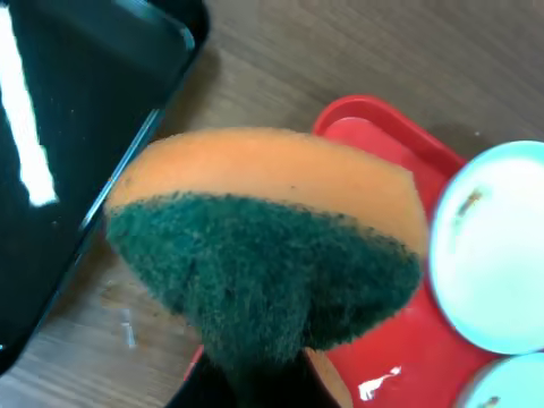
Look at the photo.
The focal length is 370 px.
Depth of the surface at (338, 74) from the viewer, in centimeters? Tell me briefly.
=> Estimated at 31.5 cm.
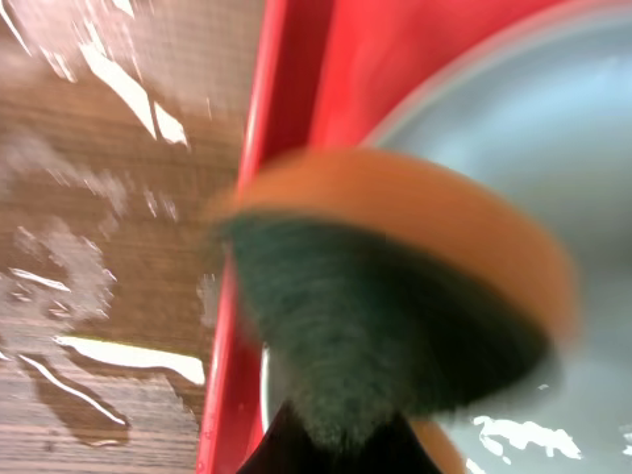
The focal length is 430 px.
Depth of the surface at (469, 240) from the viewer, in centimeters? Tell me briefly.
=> Estimated at 10.7 cm.
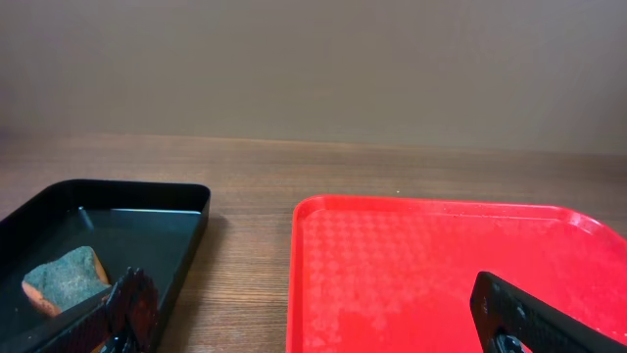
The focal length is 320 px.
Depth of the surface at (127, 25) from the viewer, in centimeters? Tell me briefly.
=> Estimated at 51.0 cm.
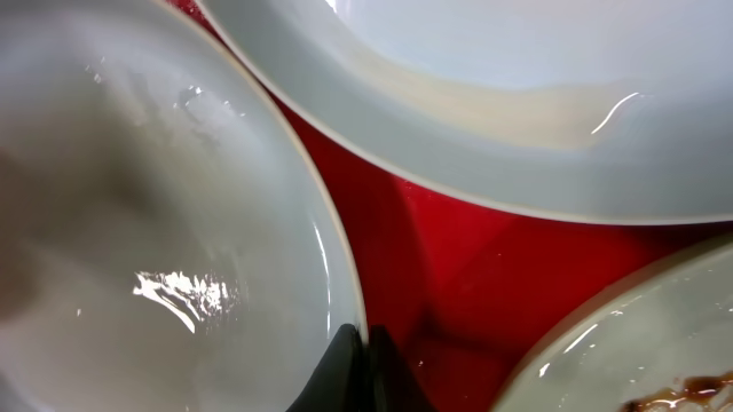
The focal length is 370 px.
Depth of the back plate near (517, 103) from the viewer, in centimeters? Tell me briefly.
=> Estimated at 8.6 cm.
